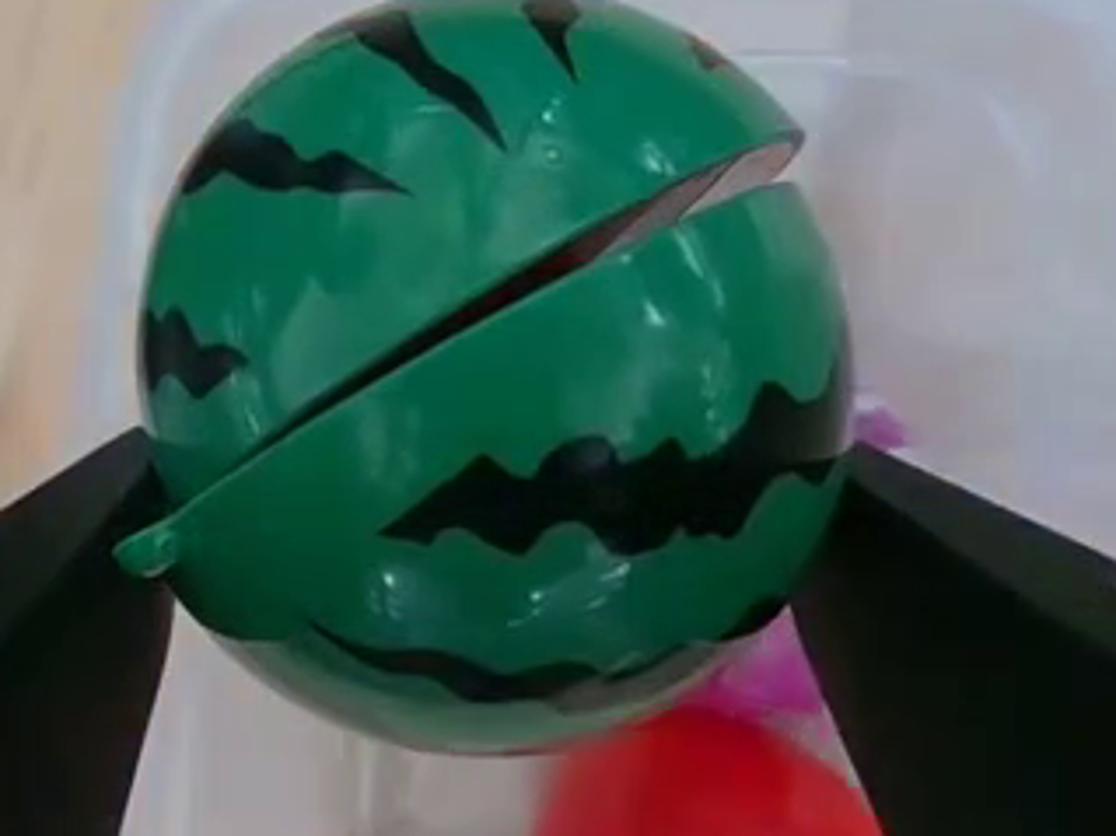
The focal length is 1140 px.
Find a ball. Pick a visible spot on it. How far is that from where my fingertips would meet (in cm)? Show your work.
Where the fingertips would meet: pixel (504, 471), depth ≈ 10.9 cm
Ball: pixel (495, 334), depth ≈ 7.7 cm
Forward = object depth − fingertip depth = 7.7 − 10.9 = -3.2 cm
Right of the fingertips ≈ -0.4 cm
Down from the fingertips ≈ -1.5 cm
Distance = √(forward² + right² + down²) = √((-3.2)² + (-0.4)² + (-1.5)²) = 3.6 cm
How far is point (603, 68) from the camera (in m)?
0.08
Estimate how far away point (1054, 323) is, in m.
0.20
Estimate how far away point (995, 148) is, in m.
0.20
